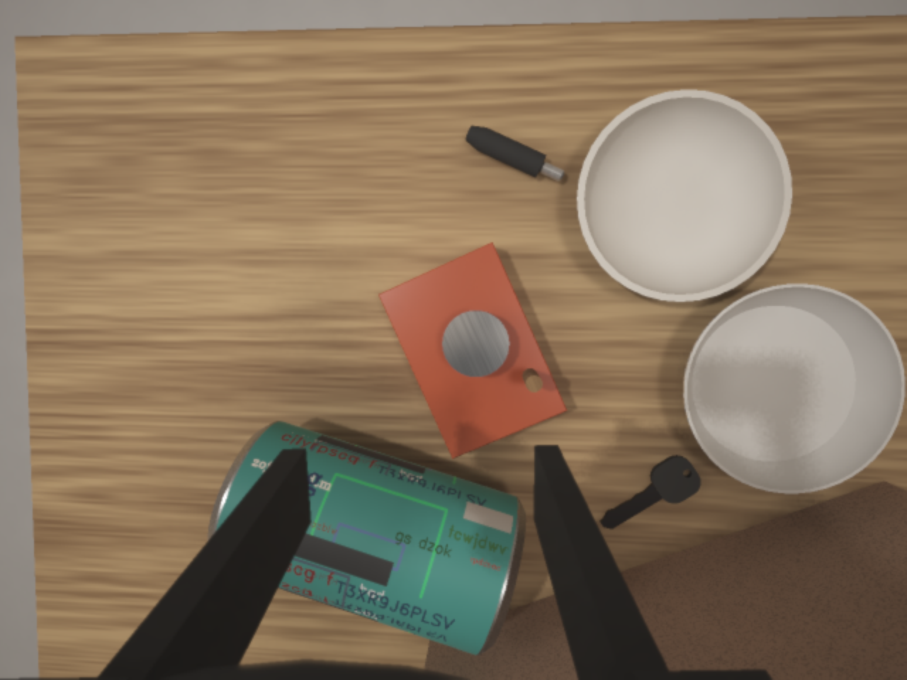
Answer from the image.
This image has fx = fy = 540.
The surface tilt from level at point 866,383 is 58 deg.
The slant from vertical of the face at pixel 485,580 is 71 deg.
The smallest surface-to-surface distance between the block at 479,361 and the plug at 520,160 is 3.7 cm.
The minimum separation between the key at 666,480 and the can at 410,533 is 4.2 cm.
